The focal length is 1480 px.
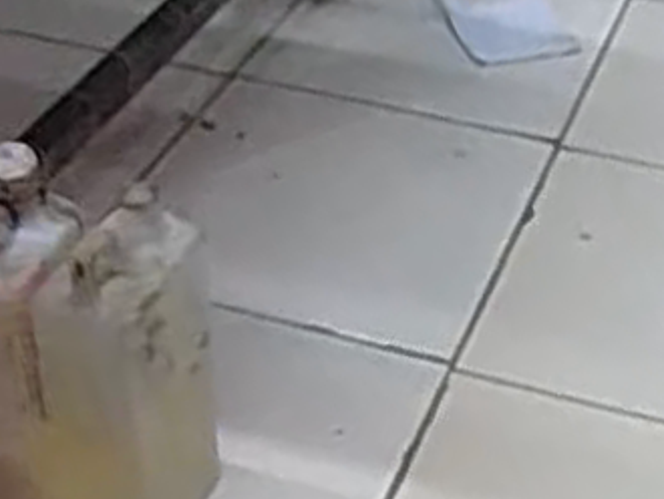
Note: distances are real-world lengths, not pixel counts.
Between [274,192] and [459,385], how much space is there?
27.8cm

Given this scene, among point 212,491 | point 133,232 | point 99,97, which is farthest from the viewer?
point 99,97

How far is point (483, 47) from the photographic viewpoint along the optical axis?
4.763ft

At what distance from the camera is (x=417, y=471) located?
0.96m

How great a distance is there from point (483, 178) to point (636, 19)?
1.247 feet

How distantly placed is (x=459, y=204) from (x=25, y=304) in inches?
20.81

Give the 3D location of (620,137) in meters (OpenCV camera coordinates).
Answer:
(0.254, -0.098, 1.290)

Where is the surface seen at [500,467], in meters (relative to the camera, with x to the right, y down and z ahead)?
(0.108, 0.139, 0.955)

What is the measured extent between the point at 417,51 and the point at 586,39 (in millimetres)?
170

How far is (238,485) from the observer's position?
95.3 centimetres

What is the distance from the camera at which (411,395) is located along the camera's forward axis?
3.330ft

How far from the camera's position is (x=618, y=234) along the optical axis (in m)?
1.19

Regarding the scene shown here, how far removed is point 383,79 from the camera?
140.2cm

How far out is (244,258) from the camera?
1172 millimetres

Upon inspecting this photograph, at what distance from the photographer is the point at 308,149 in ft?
4.19

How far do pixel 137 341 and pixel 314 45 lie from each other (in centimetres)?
68.6

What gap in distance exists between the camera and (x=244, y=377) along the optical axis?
1029 mm

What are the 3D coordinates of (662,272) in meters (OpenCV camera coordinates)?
(0.255, 0.018, 1.135)

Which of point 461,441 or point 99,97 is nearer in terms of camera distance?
point 461,441

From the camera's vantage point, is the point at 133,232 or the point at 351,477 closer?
the point at 133,232

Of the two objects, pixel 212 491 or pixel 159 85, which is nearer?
pixel 212 491

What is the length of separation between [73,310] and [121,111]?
46.6 centimetres

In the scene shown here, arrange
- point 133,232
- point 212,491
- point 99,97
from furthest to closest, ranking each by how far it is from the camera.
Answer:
point 99,97
point 212,491
point 133,232
